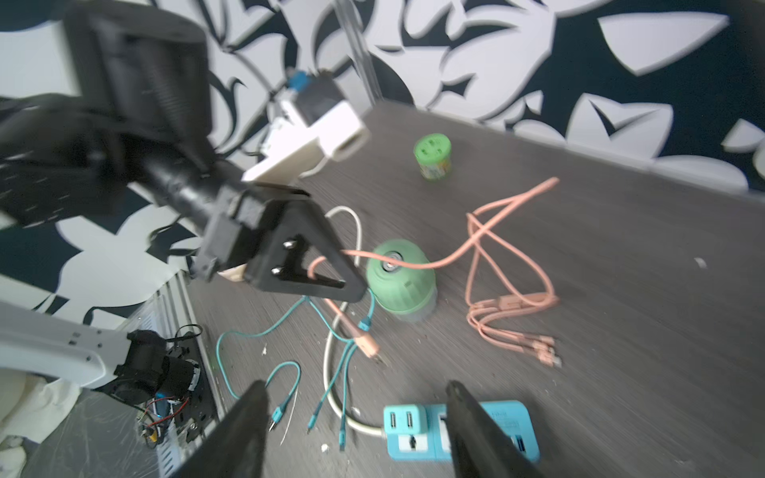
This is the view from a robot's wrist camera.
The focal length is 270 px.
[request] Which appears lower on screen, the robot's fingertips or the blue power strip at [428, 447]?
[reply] the blue power strip at [428, 447]
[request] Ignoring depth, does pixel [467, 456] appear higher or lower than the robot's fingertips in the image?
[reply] lower
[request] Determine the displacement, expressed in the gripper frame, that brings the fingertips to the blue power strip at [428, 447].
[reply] 2.6 inches to the right, 9.3 inches down, 4.3 inches forward
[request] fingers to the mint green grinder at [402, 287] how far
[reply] around 9.3 inches
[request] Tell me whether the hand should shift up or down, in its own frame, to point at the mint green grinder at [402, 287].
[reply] down
